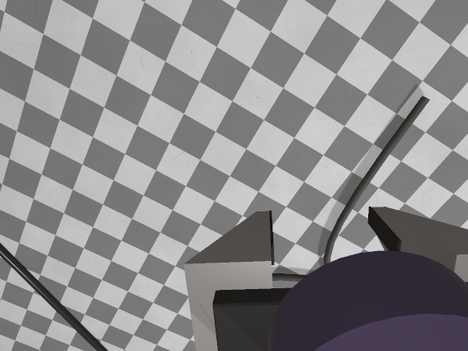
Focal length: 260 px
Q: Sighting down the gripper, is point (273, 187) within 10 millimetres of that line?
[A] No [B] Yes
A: [A]
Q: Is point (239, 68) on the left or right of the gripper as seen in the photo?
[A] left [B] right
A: [A]
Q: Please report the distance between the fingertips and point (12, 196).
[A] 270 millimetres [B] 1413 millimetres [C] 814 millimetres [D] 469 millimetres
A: [A]
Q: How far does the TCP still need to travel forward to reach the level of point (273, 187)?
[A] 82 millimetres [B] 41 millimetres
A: [A]
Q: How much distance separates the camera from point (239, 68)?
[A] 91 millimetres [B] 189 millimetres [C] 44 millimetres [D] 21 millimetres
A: [B]
